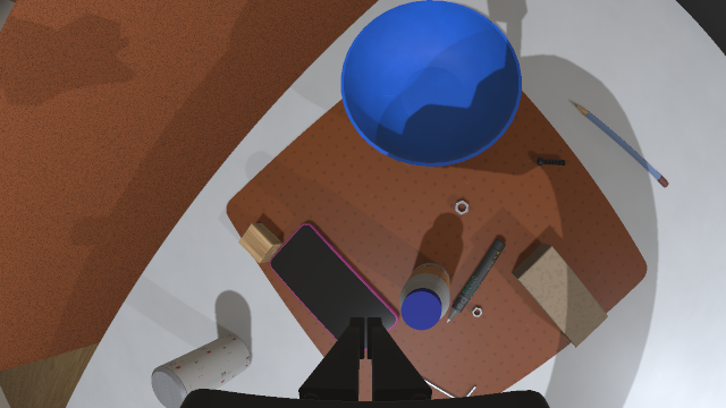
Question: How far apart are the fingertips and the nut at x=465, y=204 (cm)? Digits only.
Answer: 21

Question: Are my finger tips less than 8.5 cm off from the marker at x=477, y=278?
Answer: No.

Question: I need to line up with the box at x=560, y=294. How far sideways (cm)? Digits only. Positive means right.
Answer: 18

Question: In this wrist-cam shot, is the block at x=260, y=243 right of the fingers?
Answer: No.

